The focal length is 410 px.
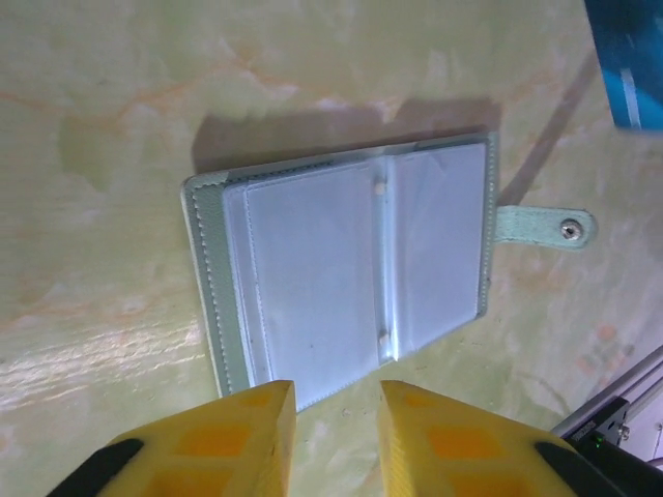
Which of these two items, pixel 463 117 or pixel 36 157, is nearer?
pixel 36 157

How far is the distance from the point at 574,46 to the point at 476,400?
0.744 feet

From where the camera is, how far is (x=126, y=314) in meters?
0.13

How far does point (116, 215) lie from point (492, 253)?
19.7 centimetres

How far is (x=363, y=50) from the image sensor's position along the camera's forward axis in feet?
0.51

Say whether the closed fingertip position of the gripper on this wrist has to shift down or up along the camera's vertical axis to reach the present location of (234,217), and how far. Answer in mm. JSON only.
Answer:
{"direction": "up", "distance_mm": 39}

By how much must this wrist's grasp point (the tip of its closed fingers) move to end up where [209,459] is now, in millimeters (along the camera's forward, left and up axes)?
(-36, 19, -1)

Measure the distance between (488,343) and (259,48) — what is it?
217mm

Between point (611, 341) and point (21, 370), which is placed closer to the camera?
point (21, 370)

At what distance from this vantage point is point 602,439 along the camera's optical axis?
0.39m

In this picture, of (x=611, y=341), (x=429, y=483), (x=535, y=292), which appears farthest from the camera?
(x=611, y=341)

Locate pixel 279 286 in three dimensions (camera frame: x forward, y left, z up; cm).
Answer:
(14.5, 1.9, -1.4)

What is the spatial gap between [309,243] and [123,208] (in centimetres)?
6.1

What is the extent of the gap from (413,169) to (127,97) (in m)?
0.11

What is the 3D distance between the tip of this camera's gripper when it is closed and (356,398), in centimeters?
11.2

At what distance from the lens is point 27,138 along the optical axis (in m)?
0.10

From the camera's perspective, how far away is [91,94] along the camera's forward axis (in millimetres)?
108

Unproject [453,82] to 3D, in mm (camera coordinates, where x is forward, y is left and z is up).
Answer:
(187, -56, 77)

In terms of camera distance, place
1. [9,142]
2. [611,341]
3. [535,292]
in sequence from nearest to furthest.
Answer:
1. [9,142]
2. [535,292]
3. [611,341]

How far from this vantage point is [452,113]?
0.19 m

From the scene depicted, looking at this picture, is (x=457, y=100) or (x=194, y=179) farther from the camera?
(x=457, y=100)

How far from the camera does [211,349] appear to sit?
139mm

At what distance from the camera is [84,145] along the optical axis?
0.11m

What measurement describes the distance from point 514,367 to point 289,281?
0.708ft

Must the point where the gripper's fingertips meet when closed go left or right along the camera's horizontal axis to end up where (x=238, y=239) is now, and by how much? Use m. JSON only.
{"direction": "left", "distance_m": 0.031}

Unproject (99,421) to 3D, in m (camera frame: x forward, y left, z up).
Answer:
(0.129, 0.074, -0.056)

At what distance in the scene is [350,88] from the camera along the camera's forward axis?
15.5 centimetres
